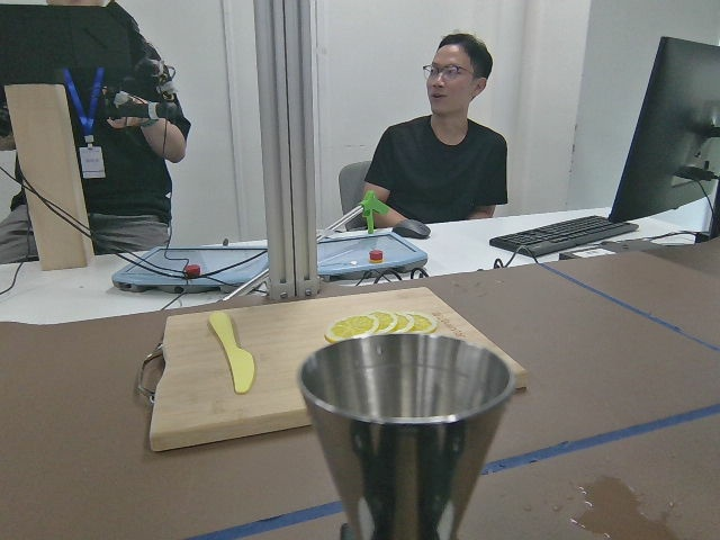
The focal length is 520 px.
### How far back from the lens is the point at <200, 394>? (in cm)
45.0cm

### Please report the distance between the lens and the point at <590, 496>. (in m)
0.358m

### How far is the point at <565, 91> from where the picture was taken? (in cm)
227.9cm

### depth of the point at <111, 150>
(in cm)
144.8cm

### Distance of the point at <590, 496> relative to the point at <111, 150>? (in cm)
146.6cm

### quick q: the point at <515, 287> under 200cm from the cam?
yes

